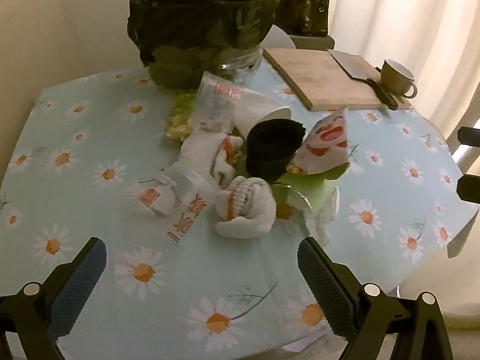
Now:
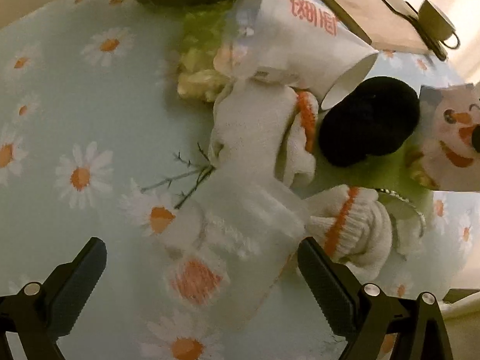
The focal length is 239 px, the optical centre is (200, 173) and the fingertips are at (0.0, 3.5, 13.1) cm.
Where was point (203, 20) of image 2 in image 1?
[186, 98]
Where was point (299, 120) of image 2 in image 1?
[223, 146]
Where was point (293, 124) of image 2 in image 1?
[220, 149]
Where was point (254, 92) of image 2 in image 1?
[201, 134]
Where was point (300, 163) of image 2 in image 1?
[221, 166]
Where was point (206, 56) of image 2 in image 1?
[184, 118]
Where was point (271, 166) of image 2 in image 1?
[207, 169]
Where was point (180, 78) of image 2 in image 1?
[168, 129]
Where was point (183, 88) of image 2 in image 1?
[169, 133]
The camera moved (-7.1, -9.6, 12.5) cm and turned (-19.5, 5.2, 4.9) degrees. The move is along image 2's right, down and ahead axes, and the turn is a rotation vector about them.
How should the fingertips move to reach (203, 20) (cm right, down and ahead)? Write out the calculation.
In image 1: (186, 98)
Lens distortion: too large to triangulate
Depth by eye ≈ 18.0 cm
Right of the camera ≈ 0.2 cm
Down from the camera ≈ -13.6 cm
Offset = (right, down, depth) - fingertips = (0.2, -13.6, 18.0) - (0.0, 3.5, 13.1) = (0.2, -17.1, 4.9) cm
Between the fingers? no
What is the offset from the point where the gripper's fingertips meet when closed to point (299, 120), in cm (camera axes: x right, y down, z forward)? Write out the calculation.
In image 1: (223, 146)
Lens distortion: too large to triangulate
Depth by eye ≈ 14.4 cm
Right of the camera ≈ 6.5 cm
Down from the camera ≈ -3.5 cm
Offset = (right, down, depth) - fingertips = (6.5, -3.5, 14.4) - (0.0, 3.5, 13.1) = (6.5, -7.0, 1.3) cm
Between the fingers? no
